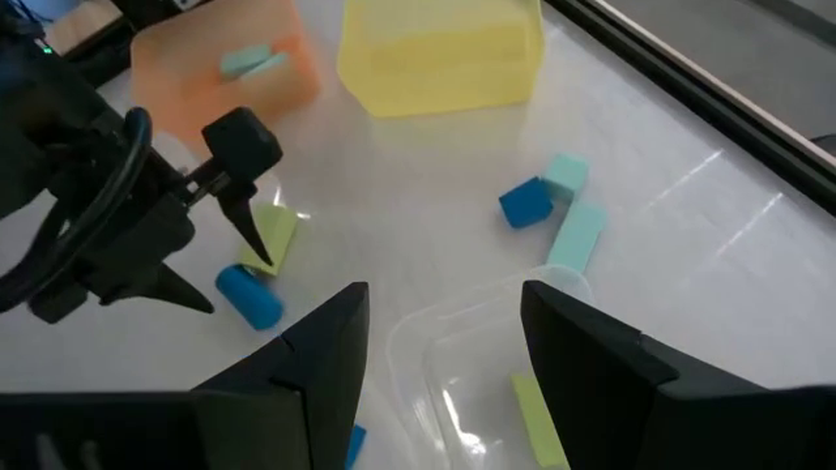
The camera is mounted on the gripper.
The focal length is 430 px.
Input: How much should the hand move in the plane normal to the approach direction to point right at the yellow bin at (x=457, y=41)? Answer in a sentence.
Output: Aligning the claw with the yellow bin at (x=457, y=41) in the end effector's frame takes 34 millimetres right and 89 millimetres up.
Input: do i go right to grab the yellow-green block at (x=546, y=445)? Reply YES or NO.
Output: YES
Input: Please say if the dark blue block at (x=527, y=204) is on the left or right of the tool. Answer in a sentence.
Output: Pretty sure it's right.
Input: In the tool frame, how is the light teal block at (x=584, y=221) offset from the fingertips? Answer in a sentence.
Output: The TCP reaches the light teal block at (x=584, y=221) after a tool-frame translation of 128 millimetres right, 58 millimetres down and 235 millimetres forward.
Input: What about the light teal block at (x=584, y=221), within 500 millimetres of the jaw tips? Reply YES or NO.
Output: YES
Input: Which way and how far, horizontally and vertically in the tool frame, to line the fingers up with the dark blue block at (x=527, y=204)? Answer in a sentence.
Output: To center the dark blue block at (x=527, y=204) on the tool axis, the gripper moves 82 millimetres right and 47 millimetres down.
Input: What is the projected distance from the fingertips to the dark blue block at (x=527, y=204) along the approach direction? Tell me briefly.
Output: Roughly 248 millimetres ahead of the tips.
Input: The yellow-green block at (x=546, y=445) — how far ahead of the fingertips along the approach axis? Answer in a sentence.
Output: The yellow-green block at (x=546, y=445) is 119 millimetres ahead.
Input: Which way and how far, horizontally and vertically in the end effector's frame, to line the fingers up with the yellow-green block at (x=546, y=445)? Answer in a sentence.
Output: The gripper should go 77 millimetres right and 177 millimetres down.
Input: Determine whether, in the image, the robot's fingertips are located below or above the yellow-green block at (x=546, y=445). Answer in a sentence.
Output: The robot's fingertips appear above the yellow-green block at (x=546, y=445) in the image.
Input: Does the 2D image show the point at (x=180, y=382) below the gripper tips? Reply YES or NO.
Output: YES.
